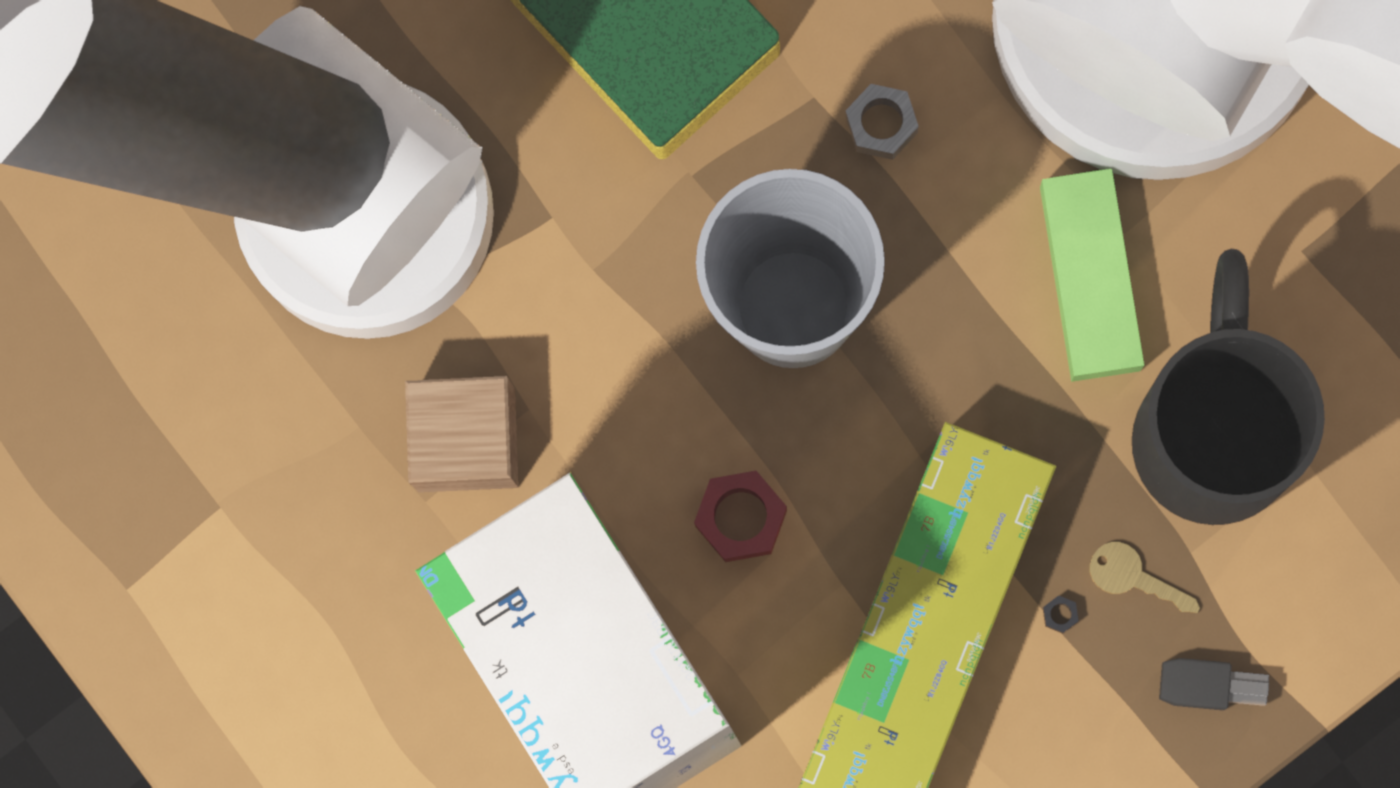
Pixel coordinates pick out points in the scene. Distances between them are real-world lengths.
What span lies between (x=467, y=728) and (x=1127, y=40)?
385 millimetres

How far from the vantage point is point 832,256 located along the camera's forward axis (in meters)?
1.544

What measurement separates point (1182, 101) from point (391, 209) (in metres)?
0.291

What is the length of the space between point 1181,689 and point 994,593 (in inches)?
3.35

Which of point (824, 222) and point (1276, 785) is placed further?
point (1276, 785)

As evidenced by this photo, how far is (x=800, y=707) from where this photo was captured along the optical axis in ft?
5.065

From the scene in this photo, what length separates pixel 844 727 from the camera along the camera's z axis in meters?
1.504

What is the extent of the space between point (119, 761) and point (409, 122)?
0.949m

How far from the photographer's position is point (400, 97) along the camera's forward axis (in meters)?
1.433

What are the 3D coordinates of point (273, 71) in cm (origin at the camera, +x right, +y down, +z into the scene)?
(-13.6, -10.3, 125.6)

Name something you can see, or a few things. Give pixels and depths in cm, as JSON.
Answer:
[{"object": "cup", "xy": [790, 265], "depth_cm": 156.2}, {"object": "key", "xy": [1131, 575], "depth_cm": 154.3}]

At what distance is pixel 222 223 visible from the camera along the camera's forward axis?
5.173 ft

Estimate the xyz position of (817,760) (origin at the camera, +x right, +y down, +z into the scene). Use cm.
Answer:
(4.5, 14.0, 150.3)

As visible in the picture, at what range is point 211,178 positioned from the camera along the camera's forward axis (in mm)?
1215

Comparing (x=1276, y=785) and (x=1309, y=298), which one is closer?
(x=1309, y=298)

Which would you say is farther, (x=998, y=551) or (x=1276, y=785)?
(x=1276, y=785)

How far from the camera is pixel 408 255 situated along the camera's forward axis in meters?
1.472

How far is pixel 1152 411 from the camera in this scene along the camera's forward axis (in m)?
1.468
